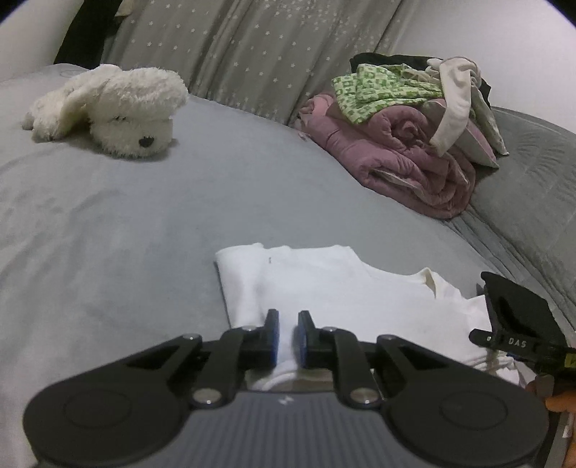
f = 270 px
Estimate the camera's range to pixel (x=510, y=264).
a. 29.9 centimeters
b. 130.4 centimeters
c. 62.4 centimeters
c
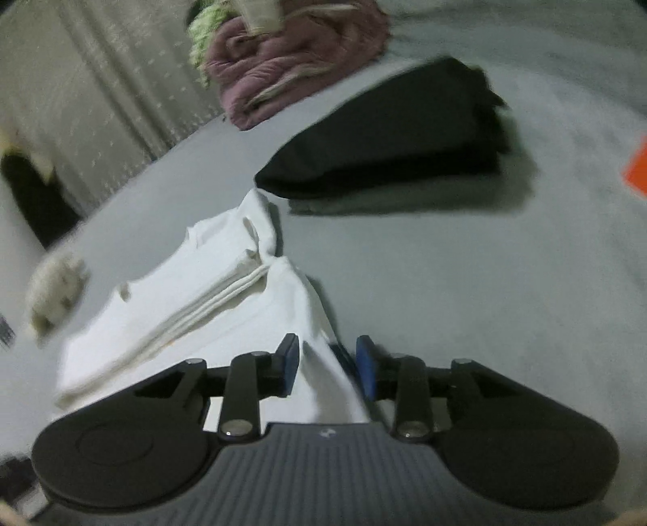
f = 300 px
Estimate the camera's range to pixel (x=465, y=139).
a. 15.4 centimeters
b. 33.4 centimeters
a
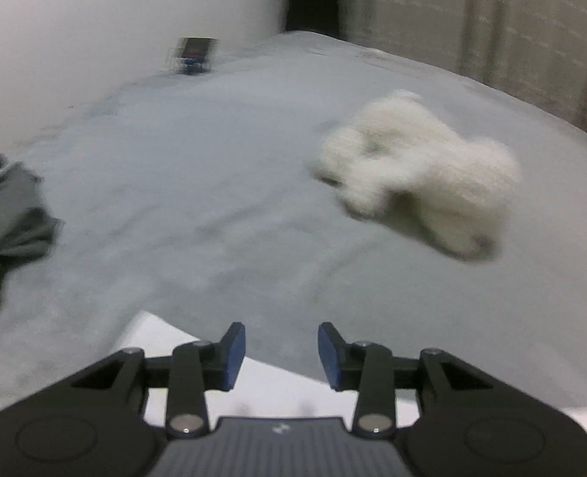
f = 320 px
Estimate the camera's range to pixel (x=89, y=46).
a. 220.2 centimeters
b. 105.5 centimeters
b
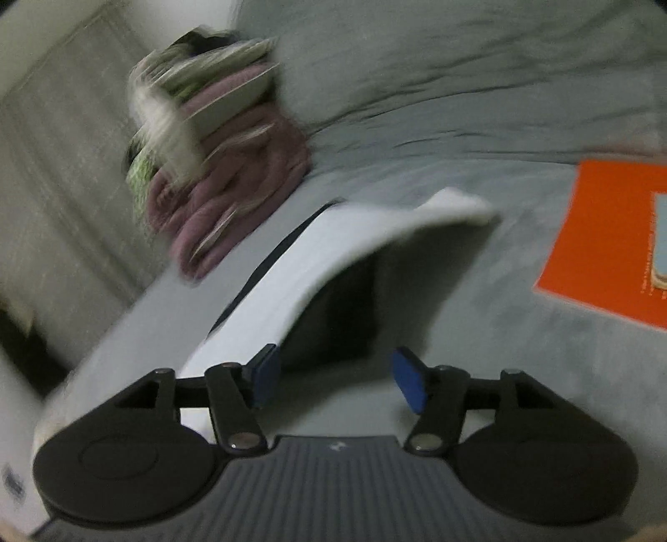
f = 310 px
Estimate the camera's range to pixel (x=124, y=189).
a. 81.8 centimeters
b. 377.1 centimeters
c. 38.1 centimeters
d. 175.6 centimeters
d
